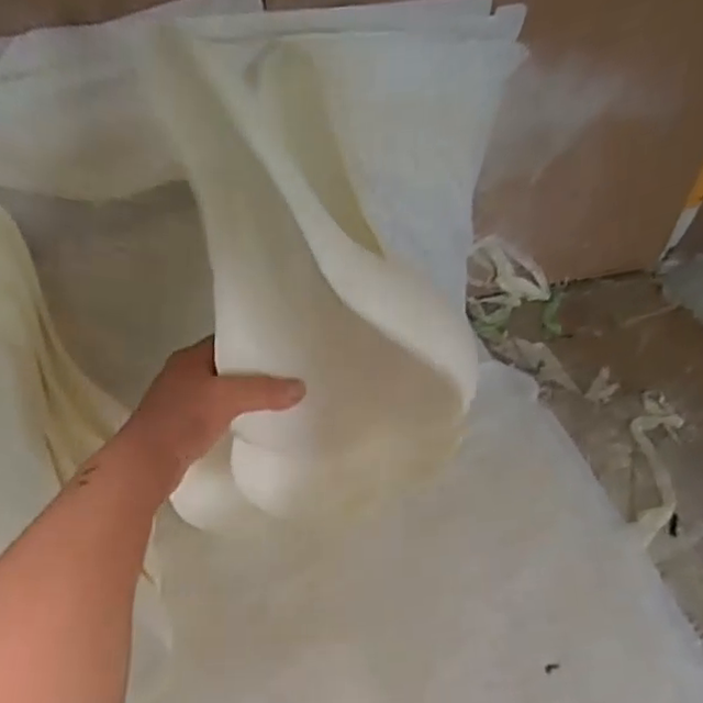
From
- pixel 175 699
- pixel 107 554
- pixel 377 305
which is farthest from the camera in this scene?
pixel 175 699

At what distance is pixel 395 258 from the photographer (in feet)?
1.413

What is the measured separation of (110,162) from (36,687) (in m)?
0.340

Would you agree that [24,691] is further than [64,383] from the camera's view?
No

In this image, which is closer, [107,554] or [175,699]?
[107,554]

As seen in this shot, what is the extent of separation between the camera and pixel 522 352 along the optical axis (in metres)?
0.694

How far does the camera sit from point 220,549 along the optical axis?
538 millimetres

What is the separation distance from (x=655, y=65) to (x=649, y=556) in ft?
1.285

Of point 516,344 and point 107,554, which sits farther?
point 516,344

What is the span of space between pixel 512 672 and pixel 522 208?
0.390 m

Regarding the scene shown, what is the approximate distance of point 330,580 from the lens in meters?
0.547

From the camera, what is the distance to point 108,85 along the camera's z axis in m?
0.461

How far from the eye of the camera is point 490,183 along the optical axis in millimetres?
621

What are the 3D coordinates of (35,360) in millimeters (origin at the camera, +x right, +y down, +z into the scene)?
(-216, 6, 490)

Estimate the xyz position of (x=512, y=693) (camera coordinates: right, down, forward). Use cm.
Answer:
(11.4, 24.2, 50.7)

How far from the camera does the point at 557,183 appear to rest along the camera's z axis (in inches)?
25.57

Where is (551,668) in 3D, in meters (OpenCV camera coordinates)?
(0.144, 0.228, 0.516)

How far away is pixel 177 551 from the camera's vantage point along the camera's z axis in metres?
0.522

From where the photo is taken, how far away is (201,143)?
0.405 meters

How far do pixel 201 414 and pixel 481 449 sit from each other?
29.5cm

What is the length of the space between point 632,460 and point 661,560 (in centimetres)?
8.7

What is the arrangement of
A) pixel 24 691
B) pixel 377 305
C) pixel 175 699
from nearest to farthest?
pixel 24 691
pixel 377 305
pixel 175 699

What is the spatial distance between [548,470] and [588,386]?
0.347 ft
